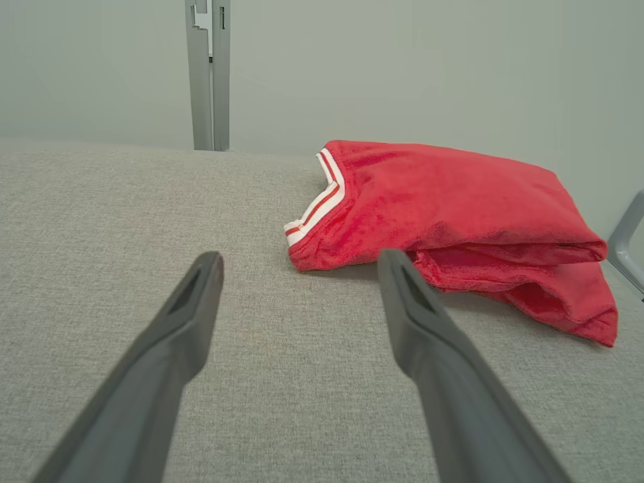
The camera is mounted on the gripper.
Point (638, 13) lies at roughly 72cm from the camera.
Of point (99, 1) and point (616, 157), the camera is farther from point (616, 157).
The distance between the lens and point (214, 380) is 21cm.
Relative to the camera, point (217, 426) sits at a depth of 19cm.
